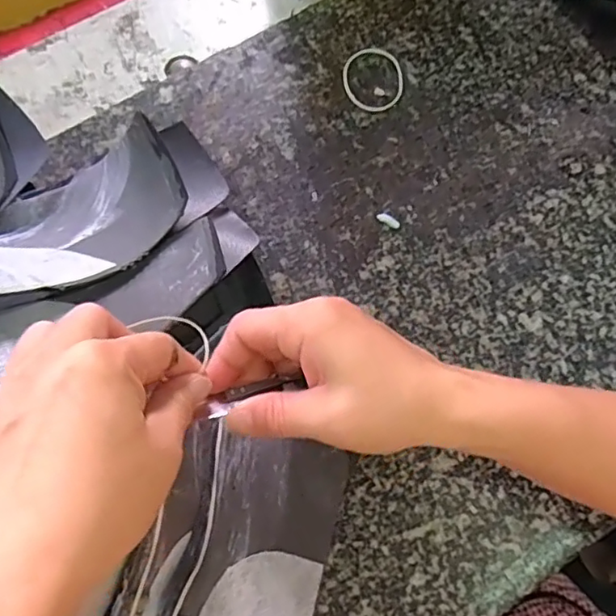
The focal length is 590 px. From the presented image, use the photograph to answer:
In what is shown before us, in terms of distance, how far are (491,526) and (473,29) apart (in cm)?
33.3

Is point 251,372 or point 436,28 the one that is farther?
point 436,28

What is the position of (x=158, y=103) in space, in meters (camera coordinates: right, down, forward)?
(-0.101, -0.138, 0.396)

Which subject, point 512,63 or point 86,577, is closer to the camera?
point 86,577

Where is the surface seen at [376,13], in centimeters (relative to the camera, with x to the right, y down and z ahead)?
(4.9, -21.3, 42.4)

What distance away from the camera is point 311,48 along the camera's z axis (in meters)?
0.413

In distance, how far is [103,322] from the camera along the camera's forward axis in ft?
0.770

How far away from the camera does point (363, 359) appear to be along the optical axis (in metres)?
0.237

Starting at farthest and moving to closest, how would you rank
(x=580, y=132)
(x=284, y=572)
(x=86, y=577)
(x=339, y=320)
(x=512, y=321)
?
(x=580, y=132)
(x=512, y=321)
(x=284, y=572)
(x=339, y=320)
(x=86, y=577)

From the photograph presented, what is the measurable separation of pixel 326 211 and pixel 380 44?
0.451ft

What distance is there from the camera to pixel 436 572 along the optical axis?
11.92 inches

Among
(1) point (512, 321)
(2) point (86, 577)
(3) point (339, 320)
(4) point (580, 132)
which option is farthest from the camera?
(4) point (580, 132)

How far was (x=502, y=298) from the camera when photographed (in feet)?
1.159

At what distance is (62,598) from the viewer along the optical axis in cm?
16.1

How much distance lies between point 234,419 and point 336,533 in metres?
0.098

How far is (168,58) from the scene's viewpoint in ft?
1.430

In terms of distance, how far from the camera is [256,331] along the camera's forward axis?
10.21 inches

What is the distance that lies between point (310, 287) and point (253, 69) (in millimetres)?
165

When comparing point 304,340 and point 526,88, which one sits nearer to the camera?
point 304,340

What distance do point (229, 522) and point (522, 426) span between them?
143 mm

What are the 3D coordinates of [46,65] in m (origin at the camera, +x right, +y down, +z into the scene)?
(-0.192, -0.178, 0.432)

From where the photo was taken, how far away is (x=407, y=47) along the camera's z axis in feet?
1.356

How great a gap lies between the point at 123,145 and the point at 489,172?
230 mm
